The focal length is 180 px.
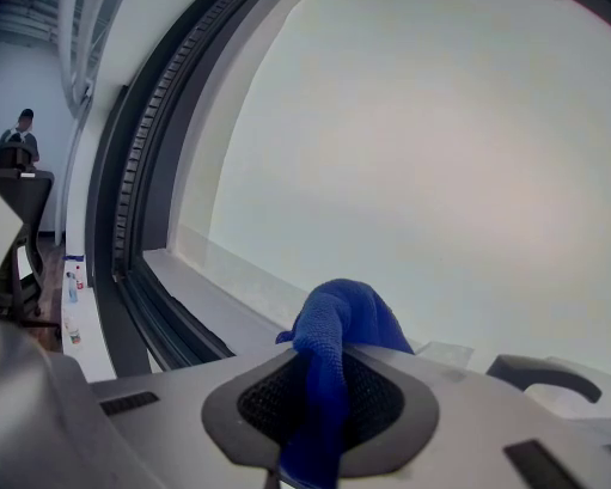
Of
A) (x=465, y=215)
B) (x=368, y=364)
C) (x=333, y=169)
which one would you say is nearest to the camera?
(x=368, y=364)

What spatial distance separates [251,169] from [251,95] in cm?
10.8

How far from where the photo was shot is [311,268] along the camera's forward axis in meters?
0.14

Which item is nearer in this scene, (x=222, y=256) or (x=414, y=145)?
(x=414, y=145)

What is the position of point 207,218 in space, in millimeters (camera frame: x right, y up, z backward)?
(-121, 33, -211)

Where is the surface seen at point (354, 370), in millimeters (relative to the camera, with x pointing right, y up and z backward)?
(23, -61, -74)

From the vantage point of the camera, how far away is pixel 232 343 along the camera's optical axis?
12.2 centimetres

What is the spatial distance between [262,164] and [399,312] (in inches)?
7.04

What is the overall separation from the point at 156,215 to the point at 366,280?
276 millimetres

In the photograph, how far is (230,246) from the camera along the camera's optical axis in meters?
0.19

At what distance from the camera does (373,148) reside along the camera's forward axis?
123 millimetres

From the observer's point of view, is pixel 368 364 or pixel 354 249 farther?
pixel 354 249

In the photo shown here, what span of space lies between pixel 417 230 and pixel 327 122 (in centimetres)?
11.7

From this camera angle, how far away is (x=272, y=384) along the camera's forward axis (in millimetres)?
64

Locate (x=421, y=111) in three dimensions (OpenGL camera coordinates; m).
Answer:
(0.085, 0.104, -0.106)

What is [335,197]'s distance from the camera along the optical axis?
0.449 ft

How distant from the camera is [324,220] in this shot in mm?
141

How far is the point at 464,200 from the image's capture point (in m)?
0.09

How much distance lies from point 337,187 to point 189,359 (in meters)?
0.18

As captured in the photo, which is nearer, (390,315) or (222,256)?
(390,315)

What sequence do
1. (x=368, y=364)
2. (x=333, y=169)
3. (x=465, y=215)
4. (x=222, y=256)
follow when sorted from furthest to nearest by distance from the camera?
(x=222, y=256) > (x=333, y=169) > (x=465, y=215) > (x=368, y=364)

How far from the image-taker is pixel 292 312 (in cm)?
15.3

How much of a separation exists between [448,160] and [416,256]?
0.07 metres
